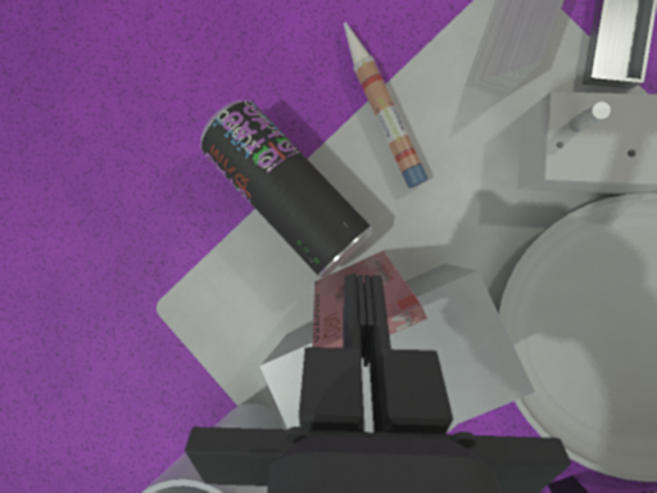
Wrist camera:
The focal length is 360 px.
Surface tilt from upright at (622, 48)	90°
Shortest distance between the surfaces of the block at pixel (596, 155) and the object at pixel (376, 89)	69 mm
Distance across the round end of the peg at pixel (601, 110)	10 mm
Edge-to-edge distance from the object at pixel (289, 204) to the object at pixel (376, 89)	44 mm
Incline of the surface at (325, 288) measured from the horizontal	75°
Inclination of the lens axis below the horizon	85°
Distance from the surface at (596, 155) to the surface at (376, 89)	154 mm
